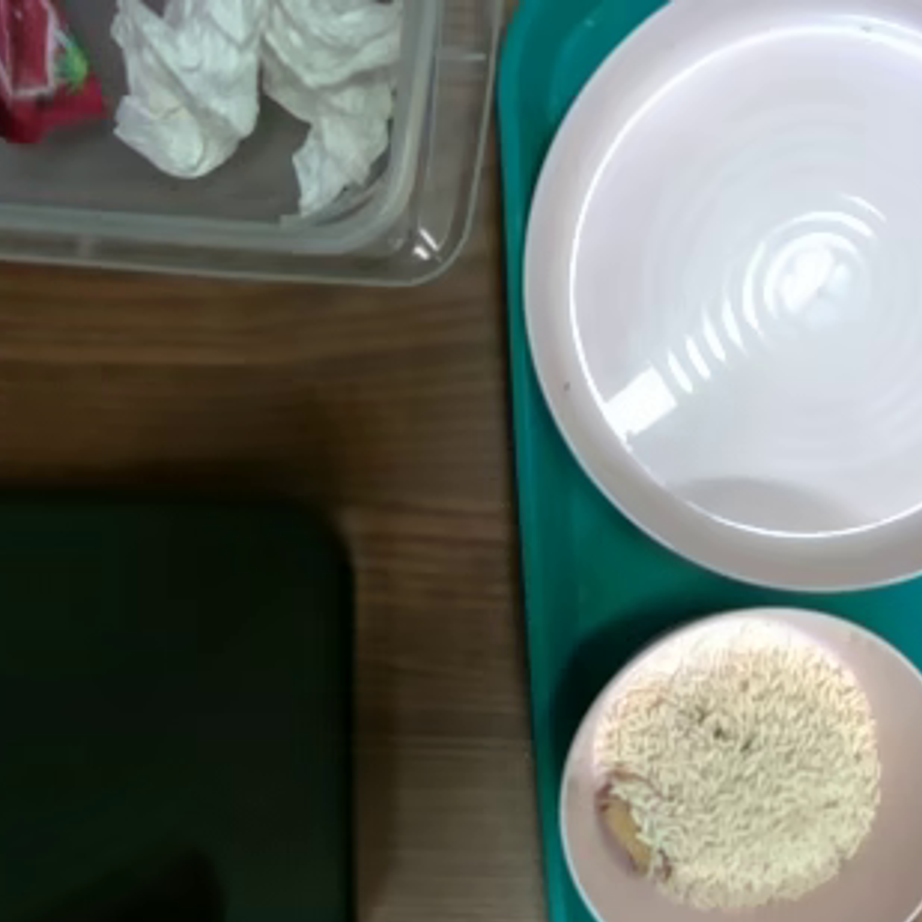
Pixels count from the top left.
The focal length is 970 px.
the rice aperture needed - 8.4 cm
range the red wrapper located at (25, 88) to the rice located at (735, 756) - 27.9 cm
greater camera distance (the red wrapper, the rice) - the rice
